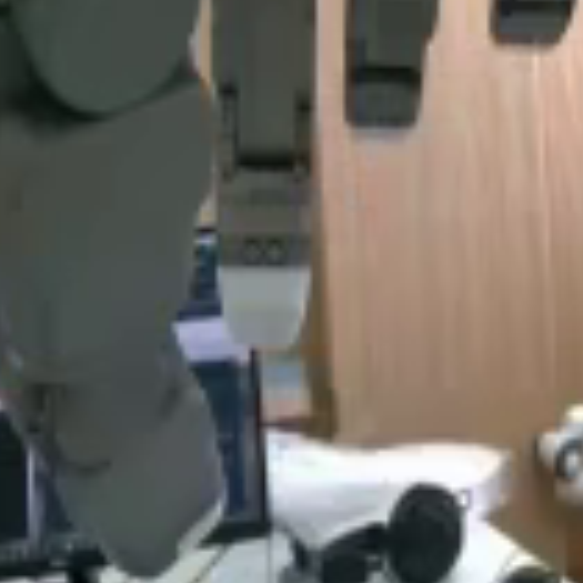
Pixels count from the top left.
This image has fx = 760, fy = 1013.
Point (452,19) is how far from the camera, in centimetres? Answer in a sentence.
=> The range from the camera to point (452,19) is 278.3 cm.
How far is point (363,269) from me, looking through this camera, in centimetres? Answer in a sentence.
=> Looking through the camera, point (363,269) is about 268.5 cm away.
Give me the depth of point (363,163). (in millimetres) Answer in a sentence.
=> The camera sees point (363,163) at a depth of 2699 mm.
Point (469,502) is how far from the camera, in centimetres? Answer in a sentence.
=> The distance from the camera to point (469,502) is 112.8 cm.
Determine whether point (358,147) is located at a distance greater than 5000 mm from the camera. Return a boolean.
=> False
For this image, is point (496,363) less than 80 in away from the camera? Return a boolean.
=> False
